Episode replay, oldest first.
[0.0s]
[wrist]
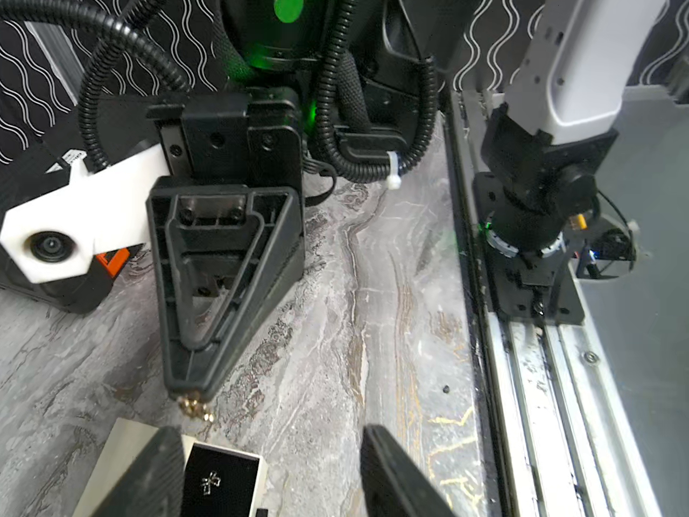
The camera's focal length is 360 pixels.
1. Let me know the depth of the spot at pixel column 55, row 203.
Around 5.5 in.
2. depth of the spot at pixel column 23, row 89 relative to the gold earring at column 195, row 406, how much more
The spot at pixel column 23, row 89 is 17.6 in farther back.
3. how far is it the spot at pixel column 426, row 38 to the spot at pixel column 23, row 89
Looks like 29.4 in.
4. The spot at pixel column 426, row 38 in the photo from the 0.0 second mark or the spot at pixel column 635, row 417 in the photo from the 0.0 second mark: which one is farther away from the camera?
My answer is the spot at pixel column 635, row 417 in the photo from the 0.0 second mark.
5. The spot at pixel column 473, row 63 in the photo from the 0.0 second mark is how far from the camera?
24.5 in or so.
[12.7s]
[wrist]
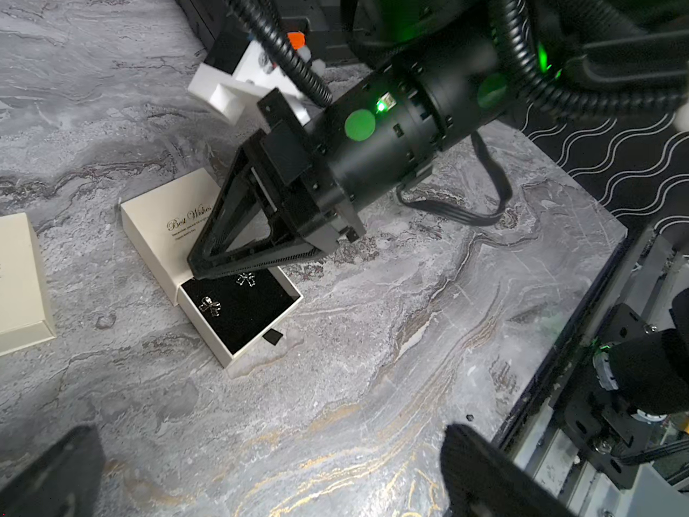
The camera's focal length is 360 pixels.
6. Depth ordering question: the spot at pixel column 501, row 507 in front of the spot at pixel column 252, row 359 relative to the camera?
yep
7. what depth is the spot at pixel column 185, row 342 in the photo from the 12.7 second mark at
Its depth is about 10.2 in.
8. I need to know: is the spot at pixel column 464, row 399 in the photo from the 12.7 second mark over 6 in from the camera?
yep
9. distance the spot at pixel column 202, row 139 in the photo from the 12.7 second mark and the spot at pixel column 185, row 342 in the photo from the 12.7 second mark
About 8.0 in.
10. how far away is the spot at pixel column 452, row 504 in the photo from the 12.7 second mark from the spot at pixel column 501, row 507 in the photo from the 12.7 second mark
Straight line: 1.0 in.
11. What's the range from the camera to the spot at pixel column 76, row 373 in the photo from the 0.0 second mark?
Maybe 14.0 in.
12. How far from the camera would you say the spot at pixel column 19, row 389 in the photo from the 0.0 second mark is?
Maybe 13.5 in.
